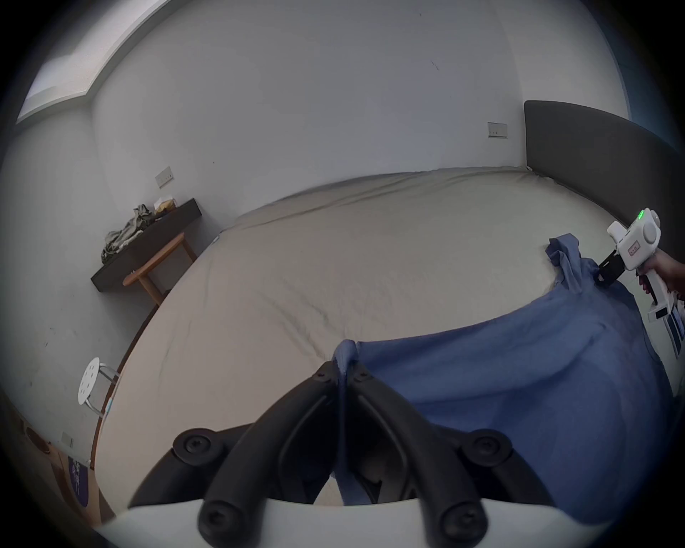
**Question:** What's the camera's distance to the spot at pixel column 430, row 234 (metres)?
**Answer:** Depth: 0.482 m.

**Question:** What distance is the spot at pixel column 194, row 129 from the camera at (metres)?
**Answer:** 0.787 m, roughly.

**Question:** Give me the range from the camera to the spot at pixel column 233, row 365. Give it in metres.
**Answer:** Close to 0.300 m.

